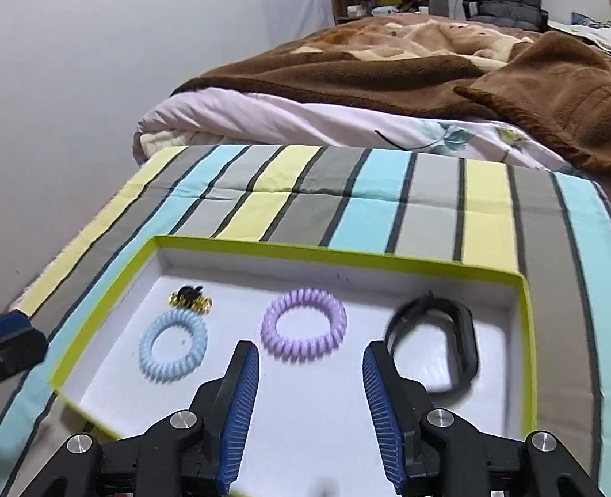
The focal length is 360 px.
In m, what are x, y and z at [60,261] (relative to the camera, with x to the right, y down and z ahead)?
(-0.279, 0.012, 0.334)

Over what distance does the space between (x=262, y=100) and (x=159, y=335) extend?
1.722ft

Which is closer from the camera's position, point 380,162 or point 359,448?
point 359,448

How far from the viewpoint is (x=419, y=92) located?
62.5 cm

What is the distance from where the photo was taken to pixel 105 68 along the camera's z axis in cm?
108.5

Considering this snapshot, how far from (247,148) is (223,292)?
23.6 centimetres

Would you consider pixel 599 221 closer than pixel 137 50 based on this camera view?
Yes

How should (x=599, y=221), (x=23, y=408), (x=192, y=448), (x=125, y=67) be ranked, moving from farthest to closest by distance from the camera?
(x=125, y=67) → (x=599, y=221) → (x=23, y=408) → (x=192, y=448)

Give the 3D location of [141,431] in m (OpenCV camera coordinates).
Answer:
(-0.103, 0.113, 0.183)

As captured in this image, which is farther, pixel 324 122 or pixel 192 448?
pixel 324 122

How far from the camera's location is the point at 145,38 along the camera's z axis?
117.2cm

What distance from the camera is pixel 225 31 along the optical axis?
1488 mm

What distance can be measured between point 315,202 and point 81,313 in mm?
239

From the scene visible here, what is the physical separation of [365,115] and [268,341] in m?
0.42

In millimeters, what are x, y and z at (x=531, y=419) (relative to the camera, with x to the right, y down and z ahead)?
(104, 77, 124)

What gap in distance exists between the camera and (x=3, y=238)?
939mm

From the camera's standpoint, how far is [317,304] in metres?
0.23

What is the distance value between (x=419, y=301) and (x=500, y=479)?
14.5 centimetres

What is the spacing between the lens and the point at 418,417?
78mm

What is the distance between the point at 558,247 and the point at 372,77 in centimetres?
53.9

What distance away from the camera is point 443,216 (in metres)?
0.28

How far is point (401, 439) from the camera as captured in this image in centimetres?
7.0

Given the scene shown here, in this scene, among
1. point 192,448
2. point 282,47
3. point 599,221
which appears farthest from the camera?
point 282,47
